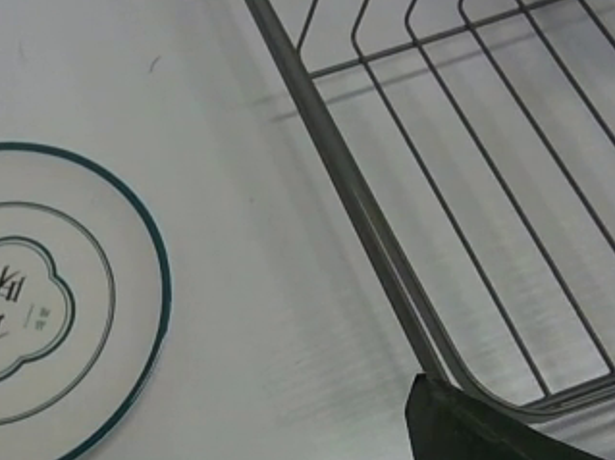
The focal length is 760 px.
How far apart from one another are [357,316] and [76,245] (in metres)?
0.142

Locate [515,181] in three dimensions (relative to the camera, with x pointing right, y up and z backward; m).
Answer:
(0.102, 0.023, -0.396)

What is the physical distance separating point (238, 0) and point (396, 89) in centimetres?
11.0

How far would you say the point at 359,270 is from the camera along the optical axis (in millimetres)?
369

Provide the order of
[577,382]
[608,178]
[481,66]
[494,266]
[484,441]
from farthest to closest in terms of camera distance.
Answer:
[481,66] → [608,178] → [494,266] → [577,382] → [484,441]

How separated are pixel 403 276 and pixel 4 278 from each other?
193 mm

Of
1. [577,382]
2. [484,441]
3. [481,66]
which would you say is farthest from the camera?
[481,66]

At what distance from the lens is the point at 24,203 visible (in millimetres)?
378

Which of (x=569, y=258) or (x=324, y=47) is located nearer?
(x=569, y=258)

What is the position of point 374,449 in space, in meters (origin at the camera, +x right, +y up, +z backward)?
(0.029, -0.096, -0.326)

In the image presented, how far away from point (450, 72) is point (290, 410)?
0.685ft

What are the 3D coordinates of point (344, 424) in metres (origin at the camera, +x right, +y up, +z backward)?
(0.016, -0.086, -0.331)

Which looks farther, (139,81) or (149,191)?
(139,81)

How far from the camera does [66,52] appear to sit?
0.433 meters

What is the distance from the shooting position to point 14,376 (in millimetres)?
333

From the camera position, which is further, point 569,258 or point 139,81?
point 139,81

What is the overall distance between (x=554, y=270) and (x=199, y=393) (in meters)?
0.175

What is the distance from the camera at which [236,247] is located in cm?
37.3

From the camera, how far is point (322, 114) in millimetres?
381

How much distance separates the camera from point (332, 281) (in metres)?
0.365

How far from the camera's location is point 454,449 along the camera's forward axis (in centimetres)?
12.5

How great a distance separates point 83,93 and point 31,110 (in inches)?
1.20

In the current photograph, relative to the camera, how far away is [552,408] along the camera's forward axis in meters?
0.337
